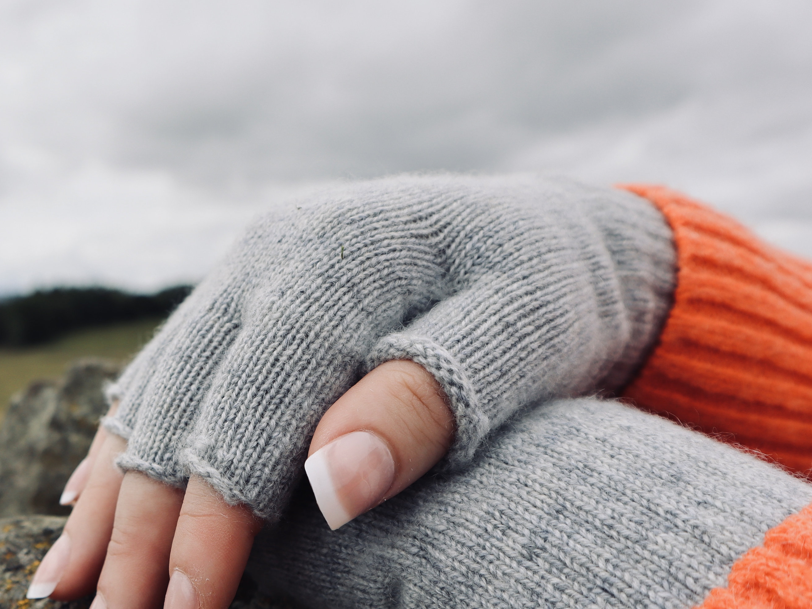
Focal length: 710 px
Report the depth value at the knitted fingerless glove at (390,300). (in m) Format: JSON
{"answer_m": 0.136}

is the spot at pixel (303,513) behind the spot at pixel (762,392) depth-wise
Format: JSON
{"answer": false}

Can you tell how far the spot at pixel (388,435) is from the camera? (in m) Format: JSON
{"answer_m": 0.122}

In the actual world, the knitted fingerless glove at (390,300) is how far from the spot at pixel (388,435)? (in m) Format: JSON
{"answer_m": 0.029}

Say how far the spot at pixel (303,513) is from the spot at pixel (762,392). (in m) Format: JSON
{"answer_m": 0.122}

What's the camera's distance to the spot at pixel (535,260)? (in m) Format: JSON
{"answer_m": 0.144}

